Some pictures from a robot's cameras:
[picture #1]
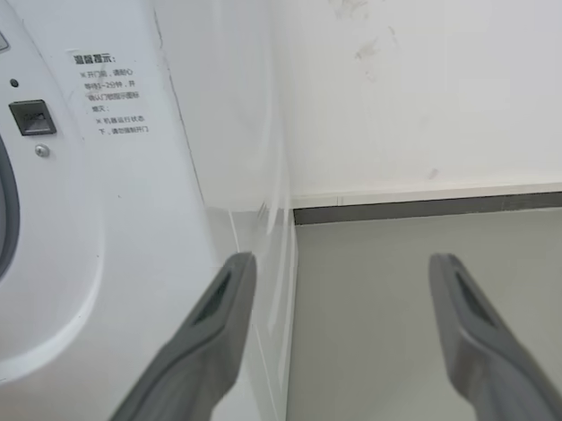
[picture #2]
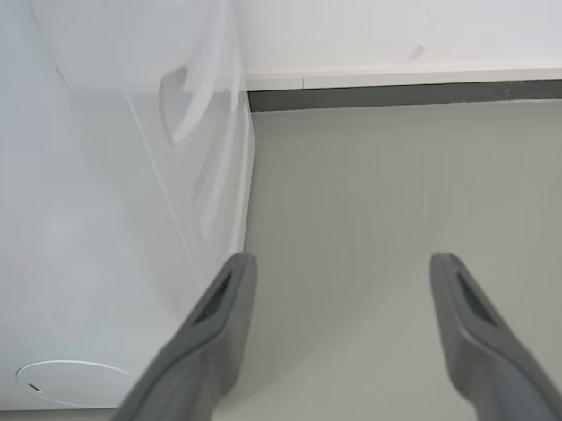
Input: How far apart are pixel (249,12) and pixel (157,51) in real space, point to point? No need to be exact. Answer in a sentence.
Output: It comes to 20 in.
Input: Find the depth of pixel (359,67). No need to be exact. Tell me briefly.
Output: Close to 33 in.
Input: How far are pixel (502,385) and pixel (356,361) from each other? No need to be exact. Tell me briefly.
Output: About 18 in, straight-line.
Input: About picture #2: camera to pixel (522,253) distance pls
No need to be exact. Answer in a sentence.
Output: It's about 23 in away.
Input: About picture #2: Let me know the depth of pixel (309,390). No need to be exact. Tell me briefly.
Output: Approximately 19 in.
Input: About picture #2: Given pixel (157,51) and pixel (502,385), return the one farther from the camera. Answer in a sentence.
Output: Pixel (157,51) is deeper.
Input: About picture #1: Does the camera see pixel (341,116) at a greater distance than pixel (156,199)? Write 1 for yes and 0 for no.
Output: 1
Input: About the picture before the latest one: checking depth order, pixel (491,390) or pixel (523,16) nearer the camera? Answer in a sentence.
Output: Pixel (491,390) is closer.
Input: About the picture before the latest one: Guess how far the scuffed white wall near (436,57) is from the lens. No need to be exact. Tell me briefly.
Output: 32 in.
